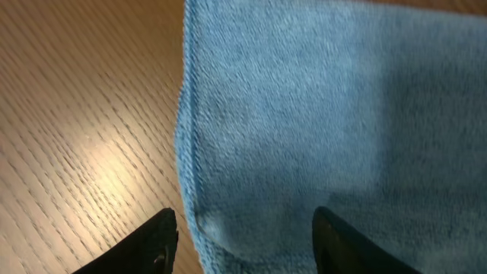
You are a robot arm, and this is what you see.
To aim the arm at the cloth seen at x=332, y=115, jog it 4.4 cm right and 3.0 cm up.
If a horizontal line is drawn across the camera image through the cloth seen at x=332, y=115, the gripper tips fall below it.
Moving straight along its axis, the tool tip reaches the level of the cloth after 4.3 cm.
